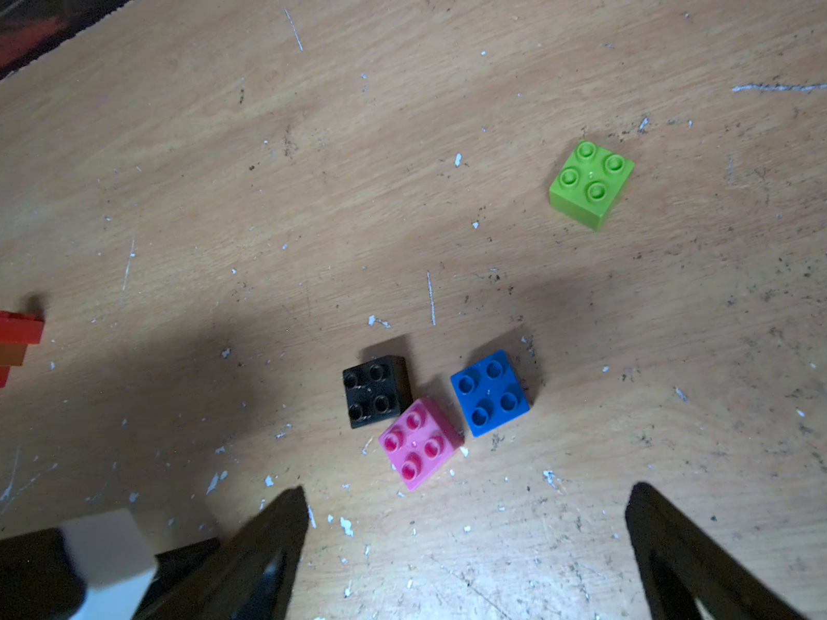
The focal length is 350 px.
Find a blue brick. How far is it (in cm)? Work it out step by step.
Position in the image: (490, 391)
Opposite edges: (461, 407), (518, 379)
Size in the image = √((518 − 461)² + (407 − 379)²) = 64 px
True size ≈ 3.2 cm
Distance = focal length × true size / size in the image = 350 × 3.2 / 64 = 17.5 cm
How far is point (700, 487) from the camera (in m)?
0.16
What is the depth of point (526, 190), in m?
0.21
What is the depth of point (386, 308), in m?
0.22
